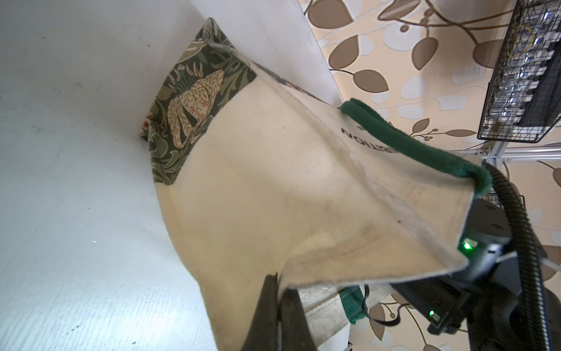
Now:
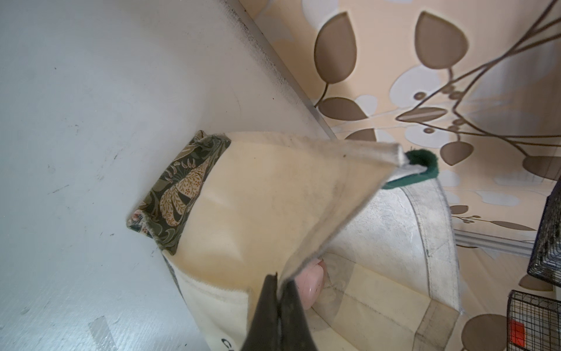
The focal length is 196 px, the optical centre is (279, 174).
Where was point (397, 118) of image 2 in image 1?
[379, 17]
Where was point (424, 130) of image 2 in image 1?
[401, 28]
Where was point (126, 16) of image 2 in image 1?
out of view
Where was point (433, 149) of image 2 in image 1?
[407, 53]
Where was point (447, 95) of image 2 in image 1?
out of view
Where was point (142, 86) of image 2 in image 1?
out of view
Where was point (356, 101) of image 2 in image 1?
[343, 0]
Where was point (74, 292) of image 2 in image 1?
[119, 89]
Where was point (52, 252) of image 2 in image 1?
[94, 36]
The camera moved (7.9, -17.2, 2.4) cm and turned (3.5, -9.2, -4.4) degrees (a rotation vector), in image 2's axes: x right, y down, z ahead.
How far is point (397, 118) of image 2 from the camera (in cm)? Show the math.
In image 1: (379, 17)
Lens distortion: small, but non-square pixels can throw off triangulation
Depth ≈ 37.6 cm
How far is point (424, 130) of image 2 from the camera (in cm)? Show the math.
In image 1: (401, 28)
Lens distortion: small, but non-square pixels can throw off triangulation
Depth ≈ 37.3 cm
